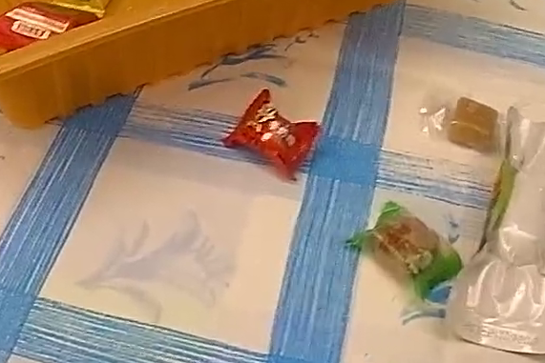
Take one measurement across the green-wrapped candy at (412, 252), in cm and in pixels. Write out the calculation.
Physical size ≈ 3.9 cm
Edges: (374, 220), (449, 283)
Size in the image = √((449 - 374)² + (283 - 220)²) = 98 px
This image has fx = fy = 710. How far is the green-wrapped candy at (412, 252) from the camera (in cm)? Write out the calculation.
Distance from the camera = focal length · physical size / size in the image = 710 · 3.9 / 98 = 28.3 cm
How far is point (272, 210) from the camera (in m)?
0.295
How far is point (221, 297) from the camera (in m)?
0.268
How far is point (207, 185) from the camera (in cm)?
30.1
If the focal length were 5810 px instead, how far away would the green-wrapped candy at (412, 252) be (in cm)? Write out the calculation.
Distance from the camera = focal length · physical size / size in the image = 5810 · 3.9 / 98 = 231.2 cm
